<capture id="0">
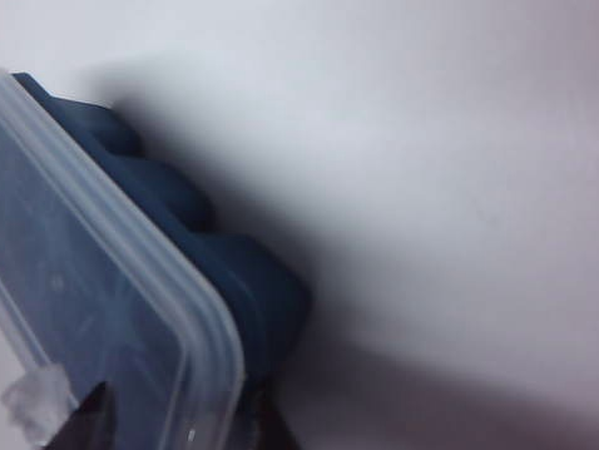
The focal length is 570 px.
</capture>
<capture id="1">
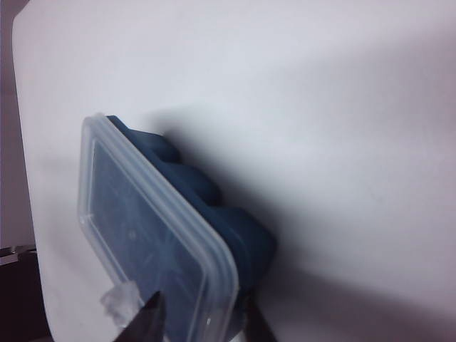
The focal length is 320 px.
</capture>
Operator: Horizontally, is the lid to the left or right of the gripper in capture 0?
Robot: left
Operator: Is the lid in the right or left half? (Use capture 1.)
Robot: left
